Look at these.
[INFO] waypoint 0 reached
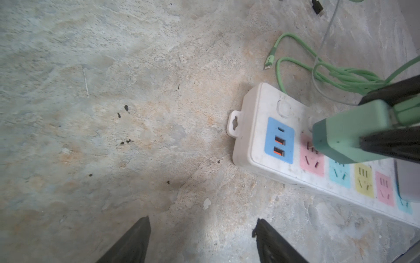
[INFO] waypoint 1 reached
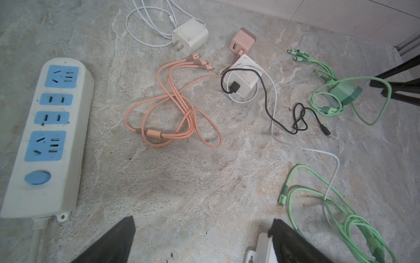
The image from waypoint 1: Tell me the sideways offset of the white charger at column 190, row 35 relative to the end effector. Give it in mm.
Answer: 21mm left
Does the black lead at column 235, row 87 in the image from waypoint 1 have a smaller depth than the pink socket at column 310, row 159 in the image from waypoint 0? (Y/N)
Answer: N
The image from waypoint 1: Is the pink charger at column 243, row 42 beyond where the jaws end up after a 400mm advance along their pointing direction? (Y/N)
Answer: N
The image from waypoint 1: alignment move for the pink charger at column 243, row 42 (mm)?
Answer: 88mm right, 120mm up
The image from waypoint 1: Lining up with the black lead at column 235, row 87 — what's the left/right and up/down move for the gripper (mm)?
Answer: 63mm right, 46mm up
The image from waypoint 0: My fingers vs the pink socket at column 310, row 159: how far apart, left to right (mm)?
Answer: 108mm right
